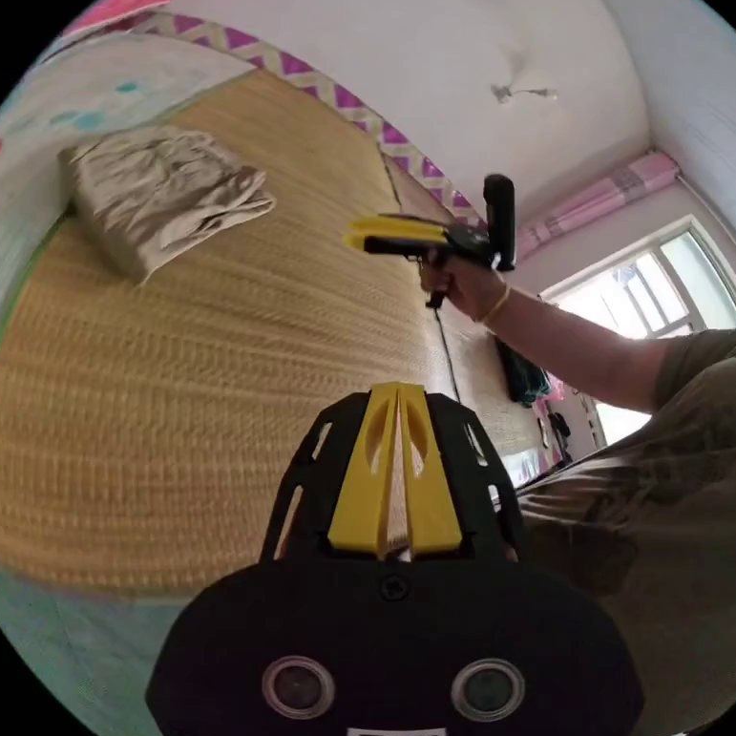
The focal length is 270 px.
Q: please estimate depth for the surface at (609, 246)
Give it in cm.
A: About 183.1cm
Q: please estimate depth for the surface at (431, 526)
Give it in cm.
A: About 6.2cm
Q: please estimate depth for the surface at (319, 493)
Give it in cm.
A: About 7.3cm
Q: please estimate depth for the surface at (431, 517)
Give it in cm.
A: About 6.4cm
